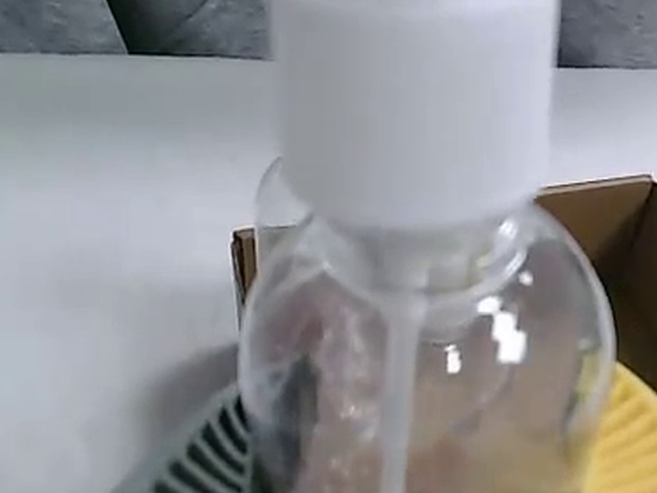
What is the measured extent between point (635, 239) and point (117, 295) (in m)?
0.208

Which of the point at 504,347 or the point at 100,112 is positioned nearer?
the point at 504,347

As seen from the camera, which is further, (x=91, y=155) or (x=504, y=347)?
(x=91, y=155)

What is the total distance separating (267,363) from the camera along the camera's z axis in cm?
13.6

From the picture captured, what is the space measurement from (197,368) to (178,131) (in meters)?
0.149

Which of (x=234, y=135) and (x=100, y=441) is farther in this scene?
(x=234, y=135)

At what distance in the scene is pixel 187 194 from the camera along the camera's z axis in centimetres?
37.2

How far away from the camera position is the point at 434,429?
11.9 cm

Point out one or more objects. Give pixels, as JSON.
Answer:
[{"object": "upright clear bottle", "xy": [426, 411]}]

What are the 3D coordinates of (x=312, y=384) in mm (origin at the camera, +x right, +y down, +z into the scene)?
(-2, 22, 127)

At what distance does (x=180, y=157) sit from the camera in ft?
1.277

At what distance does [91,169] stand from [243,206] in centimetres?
7.5

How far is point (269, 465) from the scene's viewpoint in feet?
0.458

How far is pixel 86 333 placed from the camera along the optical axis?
308mm

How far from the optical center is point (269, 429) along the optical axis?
0.449 ft

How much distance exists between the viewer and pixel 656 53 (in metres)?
0.440

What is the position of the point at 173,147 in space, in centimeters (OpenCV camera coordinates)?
(-7.5, -4.8, 39.4)
